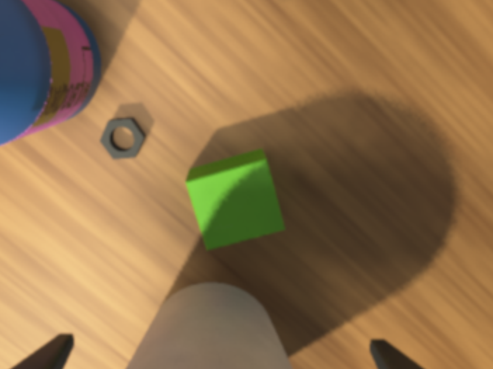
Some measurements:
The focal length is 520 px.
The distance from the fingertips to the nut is 121 mm.
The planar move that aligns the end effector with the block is 5 mm right and 8 mm up.
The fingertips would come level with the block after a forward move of 90 mm.
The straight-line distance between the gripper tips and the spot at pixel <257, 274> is 121 mm.
